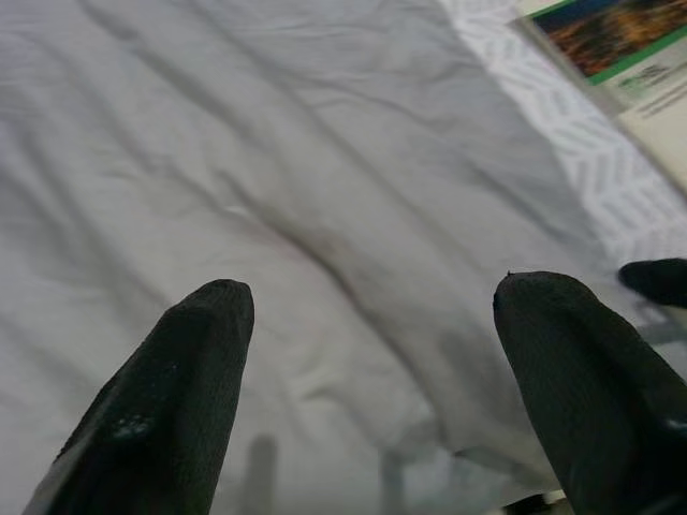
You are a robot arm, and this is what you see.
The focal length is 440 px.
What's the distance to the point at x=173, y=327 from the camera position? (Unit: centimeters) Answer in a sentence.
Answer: In camera coordinates, the point at x=173, y=327 has a depth of 7.5 cm.
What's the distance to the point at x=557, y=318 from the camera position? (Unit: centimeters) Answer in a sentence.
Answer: In camera coordinates, the point at x=557, y=318 has a depth of 7.8 cm.
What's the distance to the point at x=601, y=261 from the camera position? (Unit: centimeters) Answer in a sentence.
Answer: In camera coordinates, the point at x=601, y=261 has a depth of 30.4 cm.
